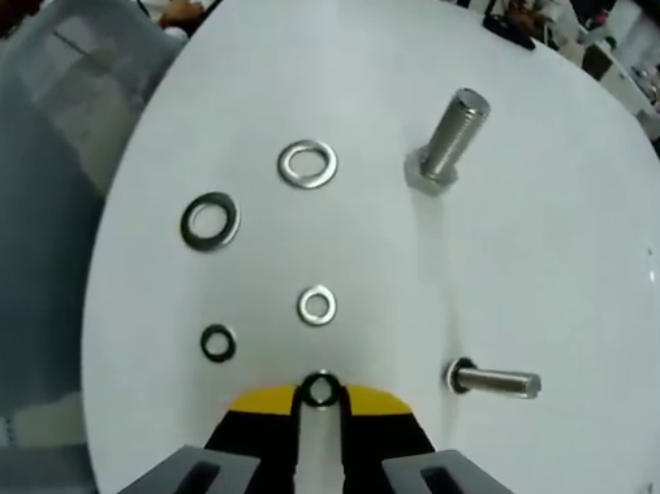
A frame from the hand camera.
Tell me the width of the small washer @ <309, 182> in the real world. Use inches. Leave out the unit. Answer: 1.4
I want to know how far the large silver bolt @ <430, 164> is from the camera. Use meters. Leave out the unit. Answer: 0.136
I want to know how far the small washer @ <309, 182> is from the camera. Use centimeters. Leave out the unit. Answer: 15.3
